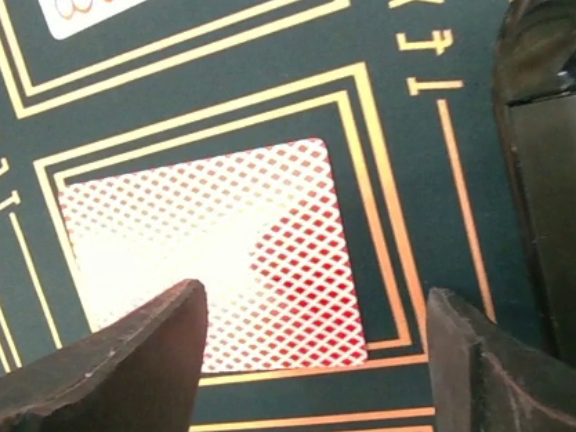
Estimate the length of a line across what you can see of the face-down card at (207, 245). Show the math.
Actual size ≈ 6.3 cm
Endpoints: (191, 162), (232, 372)
Size in the image = √((232 - 191)² + (372 - 162)²) = 214 px
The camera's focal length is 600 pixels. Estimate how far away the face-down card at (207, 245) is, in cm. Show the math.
Distance from the camera = focal length · actual size / size in the image = 600 · 6.3 / 214 = 17.7 cm
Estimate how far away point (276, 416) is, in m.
0.175
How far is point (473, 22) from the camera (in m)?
0.132
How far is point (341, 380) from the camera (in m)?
0.165
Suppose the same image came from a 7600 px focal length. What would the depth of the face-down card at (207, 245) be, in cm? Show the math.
Distance from the camera = focal length · actual size / size in the image = 7600 · 6.3 / 214 = 223.7 cm
